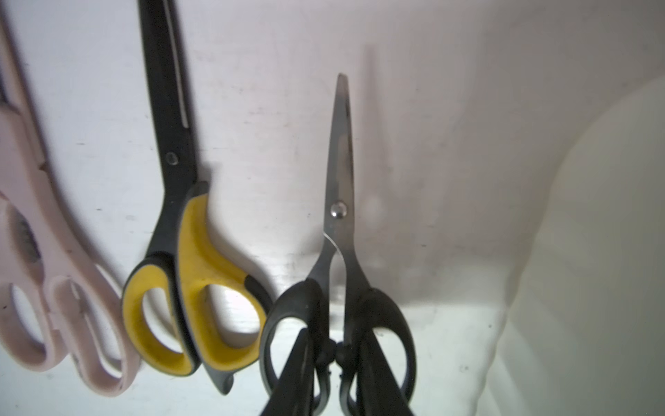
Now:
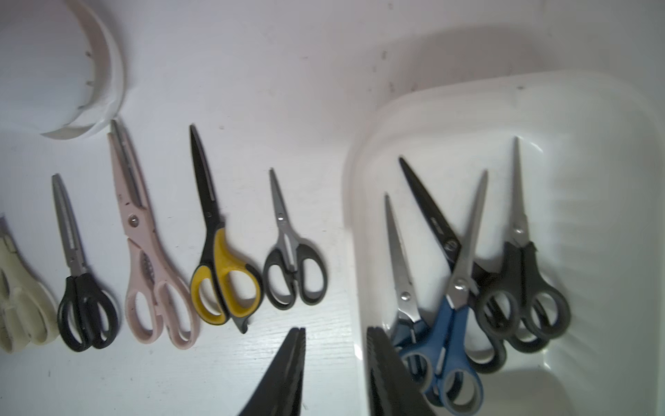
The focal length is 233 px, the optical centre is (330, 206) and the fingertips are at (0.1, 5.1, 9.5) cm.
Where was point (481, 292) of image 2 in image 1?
out of view
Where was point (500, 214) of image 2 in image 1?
out of view
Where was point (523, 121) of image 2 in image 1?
out of view
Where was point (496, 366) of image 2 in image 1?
out of view
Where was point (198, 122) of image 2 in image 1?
out of view
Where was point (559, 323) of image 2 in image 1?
out of view
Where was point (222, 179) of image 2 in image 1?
[215, 81]
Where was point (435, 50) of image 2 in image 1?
out of view
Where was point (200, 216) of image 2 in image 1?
[151, 156]
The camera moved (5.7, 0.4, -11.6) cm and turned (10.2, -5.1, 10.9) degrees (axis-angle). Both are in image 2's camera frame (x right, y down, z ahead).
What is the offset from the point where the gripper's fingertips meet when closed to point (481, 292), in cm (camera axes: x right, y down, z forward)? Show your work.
In image 1: out of view, so can't triangulate
Depth by eye ≈ 17.7 cm
Right of the camera ≈ 11.5 cm
Down from the camera ≈ 6.0 cm
Offset = (right, down, depth) − fingertips = (11.5, 6.0, 17.7) − (0.1, 5.1, 9.5) = (11.4, 0.9, 8.2) cm
If I closed now, would that point be between the fingertips? no
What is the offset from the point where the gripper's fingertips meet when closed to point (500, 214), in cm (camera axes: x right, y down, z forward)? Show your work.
In image 1: out of view, so can't triangulate
Depth by eye ≈ 18.4 cm
Right of the camera = (x − centre x) × depth / focal length = (500 − 330) × 18.4 / 233 = 13.4 cm
Down from the camera = (y − centre y) × depth / focal length = (214 − 206) × 18.4 / 233 = 0.6 cm
Offset = (right, down, depth) − fingertips = (13.4, 0.6, 18.4) − (0.1, 5.1, 9.5) = (13.3, -4.5, 8.9) cm
If I closed now, would that point be between the fingertips? no
